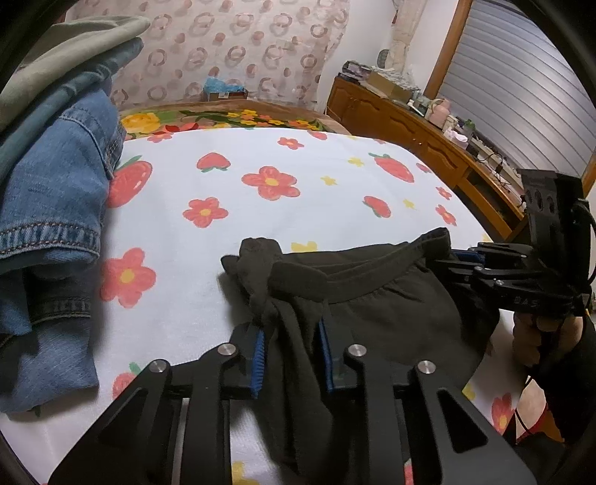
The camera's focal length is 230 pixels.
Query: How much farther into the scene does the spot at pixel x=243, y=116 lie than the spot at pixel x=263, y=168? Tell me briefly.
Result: It's 75.4 centimeters farther away.
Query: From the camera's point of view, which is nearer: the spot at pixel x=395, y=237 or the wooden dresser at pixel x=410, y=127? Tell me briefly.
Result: The spot at pixel x=395, y=237 is nearer.
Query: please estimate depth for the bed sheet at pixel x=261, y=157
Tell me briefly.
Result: About 23.9 centimeters from the camera.
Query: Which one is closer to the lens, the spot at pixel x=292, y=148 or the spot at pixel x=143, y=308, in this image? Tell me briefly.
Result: It looks like the spot at pixel x=143, y=308 is nearer.
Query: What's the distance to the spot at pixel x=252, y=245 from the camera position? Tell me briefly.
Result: I'd estimate 13.9 centimeters.
